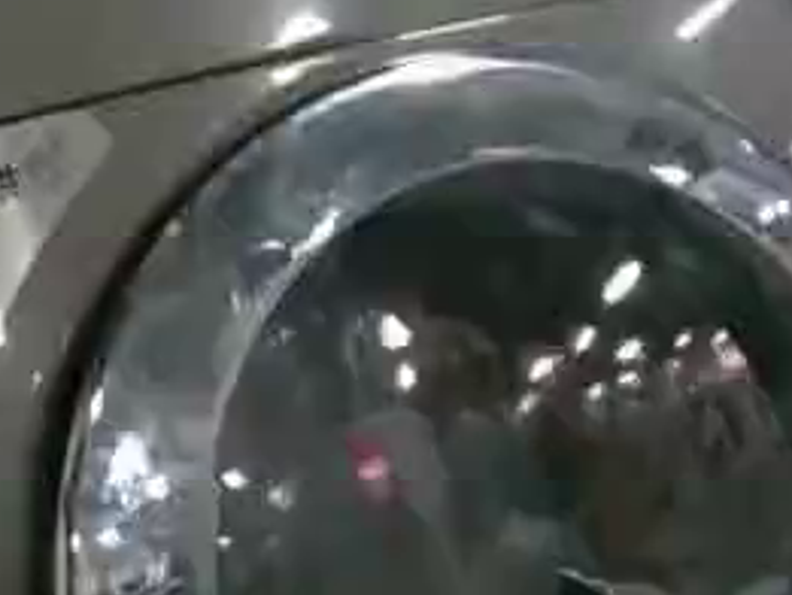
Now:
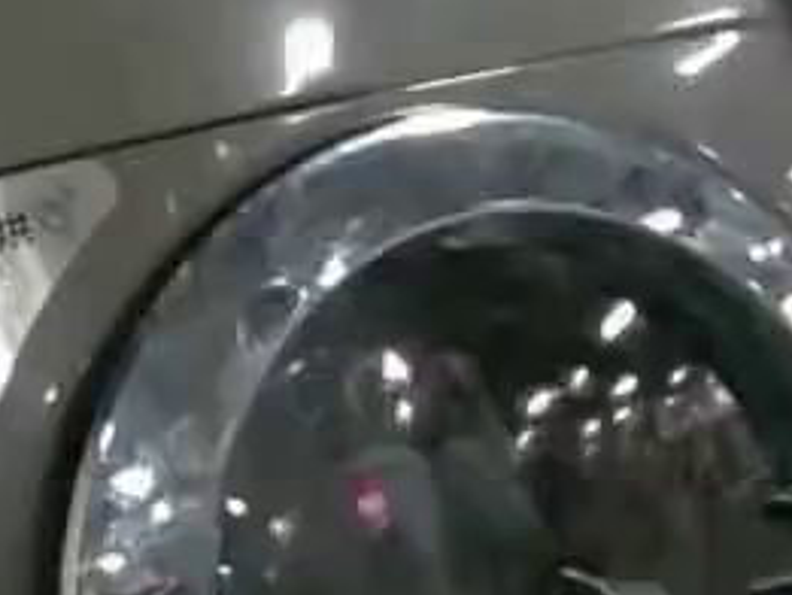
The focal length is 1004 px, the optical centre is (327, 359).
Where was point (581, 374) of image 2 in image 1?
[586, 335]
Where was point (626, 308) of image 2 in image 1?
[632, 265]
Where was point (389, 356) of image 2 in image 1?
[388, 314]
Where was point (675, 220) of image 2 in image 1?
[680, 170]
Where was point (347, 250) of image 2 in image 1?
[343, 202]
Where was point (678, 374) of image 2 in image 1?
[684, 335]
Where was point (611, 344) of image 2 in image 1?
[617, 303]
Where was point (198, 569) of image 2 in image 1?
[197, 541]
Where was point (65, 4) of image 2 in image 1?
out of view
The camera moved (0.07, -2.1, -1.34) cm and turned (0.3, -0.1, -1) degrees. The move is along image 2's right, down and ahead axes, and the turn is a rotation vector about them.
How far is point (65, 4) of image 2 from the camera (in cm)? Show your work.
Match in image 1: out of view, so can't triangulate
Depth by eye ≈ 53.8 cm
